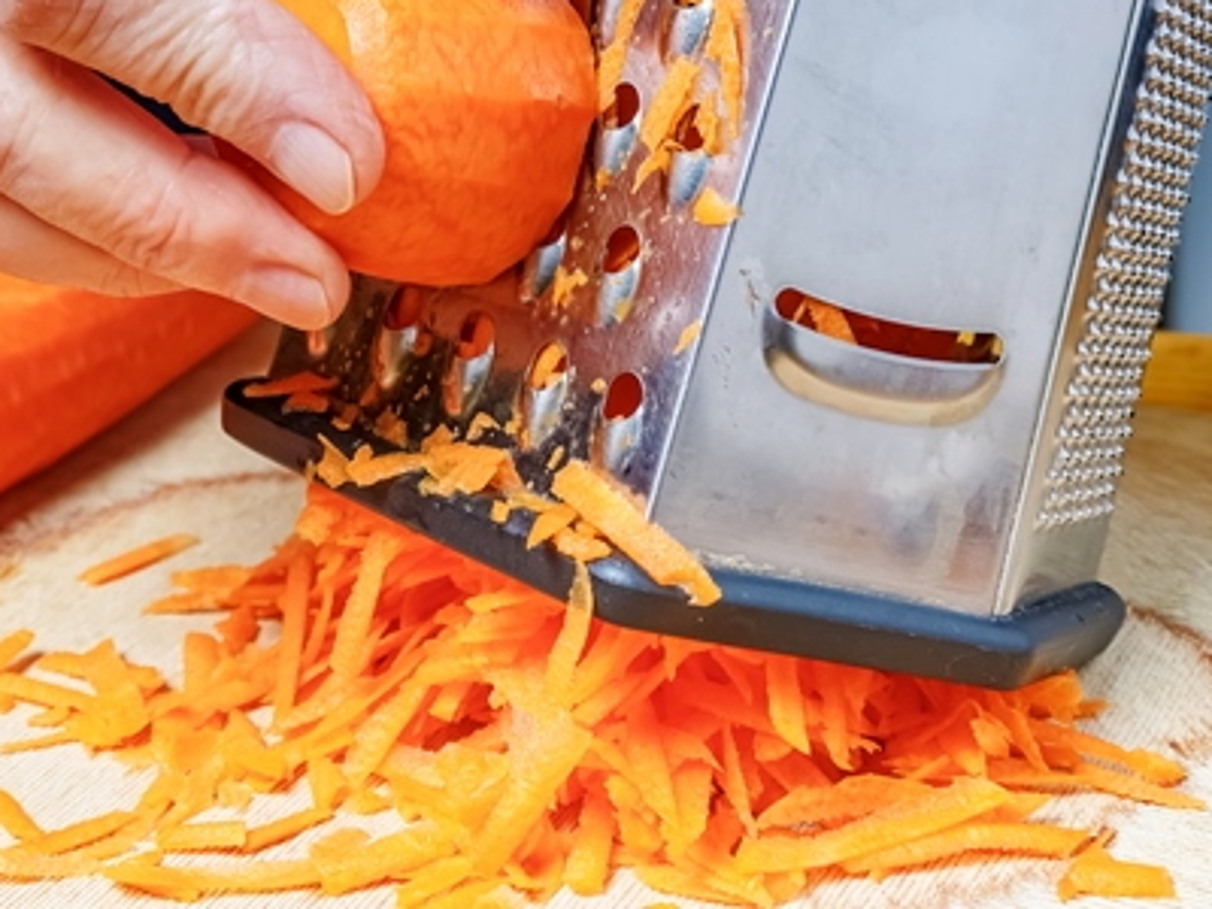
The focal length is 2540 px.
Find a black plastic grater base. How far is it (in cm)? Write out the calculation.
Pixel: (740, 601)
Edge pixels: (225, 431), (1074, 668)
Span in pixels = sqrt((1074 - 225)^2 + (668 - 431)^2) = 881 px
Physical span ≈ 11.9 cm
Depth = focal length * physical span / span in pixels = 2540 * 11.9 / 881 = 34.3 cm
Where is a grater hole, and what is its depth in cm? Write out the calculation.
Pixel: (889, 331)
Edge pixels: (777, 307), (1001, 359)
Span in pixels = sqrt((1001 - 777)^2 + (359 - 307)^2) = 230 px
Physical span ≈ 3.1 cm
Depth = focal length * physical span / span in pixels = 2540 * 3.1 / 230 = 34.2 cm
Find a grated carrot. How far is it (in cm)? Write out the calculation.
Pixel: (634, 531)
Edge pixels: (562, 468), (713, 601)
Span in pixels = sqrt((713 - 562)^2 + (601 - 468)^2) = 201 px
Physical span ≈ 2.7 cm
Depth = focal length * physical span / span in pixels = 2540 * 2.7 / 201 = 34.1 cm
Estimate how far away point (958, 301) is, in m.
0.34
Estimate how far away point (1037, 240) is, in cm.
34.1
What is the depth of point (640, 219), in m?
0.35
